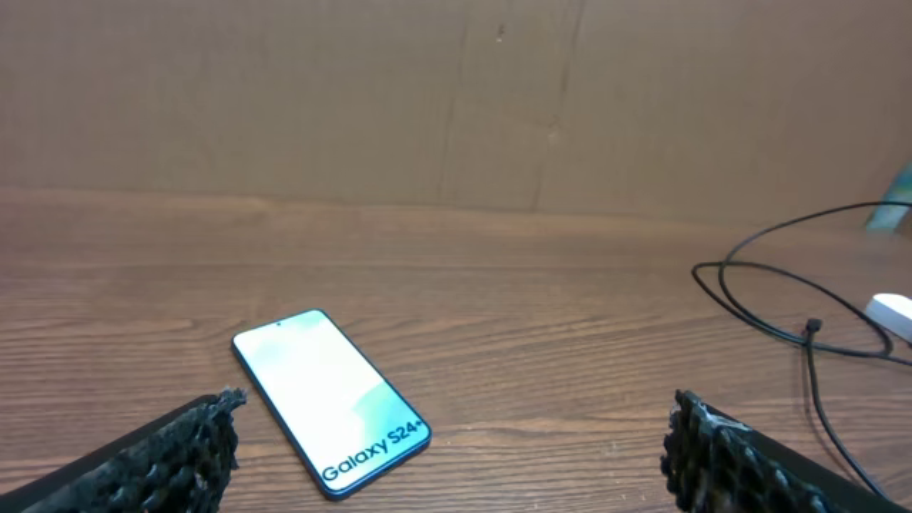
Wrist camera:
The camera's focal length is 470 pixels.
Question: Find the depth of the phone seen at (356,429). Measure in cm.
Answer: 29.1 centimeters

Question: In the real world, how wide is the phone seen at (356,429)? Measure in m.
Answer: 0.074 meters

